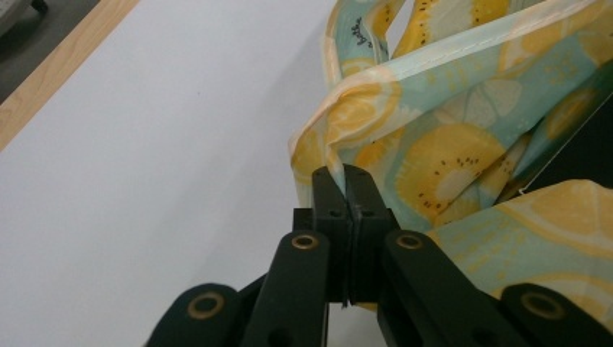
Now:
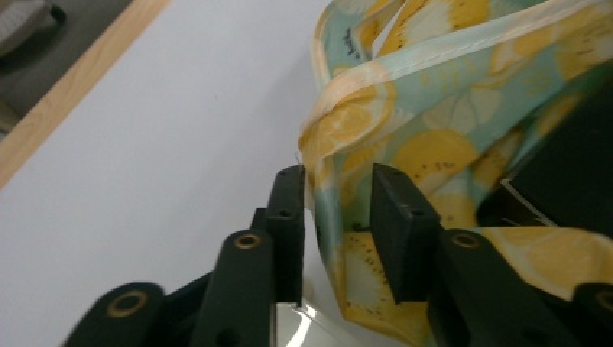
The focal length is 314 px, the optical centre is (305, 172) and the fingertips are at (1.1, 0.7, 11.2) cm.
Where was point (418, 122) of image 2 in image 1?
[430, 117]
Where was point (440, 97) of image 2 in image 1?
[448, 95]
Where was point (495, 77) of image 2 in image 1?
[508, 72]
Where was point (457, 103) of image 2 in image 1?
[470, 96]
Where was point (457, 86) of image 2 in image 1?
[465, 84]
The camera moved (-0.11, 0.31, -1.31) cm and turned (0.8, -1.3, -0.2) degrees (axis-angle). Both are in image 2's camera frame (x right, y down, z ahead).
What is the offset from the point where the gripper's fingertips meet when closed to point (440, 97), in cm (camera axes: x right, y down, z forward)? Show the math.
Match in image 1: (448, 95)
Lens distortion: small
Corrected for the turn = (448, 95) rotated by (-0.8, 1.3, 0.2) degrees = (456, 99)
Disparity in x = 456 - 440 = 16 px
Pixels from centre = 456 - 305 = 151 px
Depth = (focal length × move right - pixels from centre × move ahead) / disparity = (314 × (-0.11) - 151 × (-1.31)) / 16 = (-34.54 - (-197.81)) / 16 = 163.27 / 16 = 10.2 cm
Right of the camera = (x - centre x) × depth / focal length = (440 - 305) × 10.2 / 314 = 4.4 cm
Down from the camera = (y - centre y) × depth / focal length = (97 - 172) × 10.2 / 314 = -2.4 cm
From the fingertips = (right, down, depth) - fingertips = (4.4, -2.4, 10.2) - (1.1, 0.7, 11.2) = (3.3, -3.1, -1.0) cm
Between the fingers? no
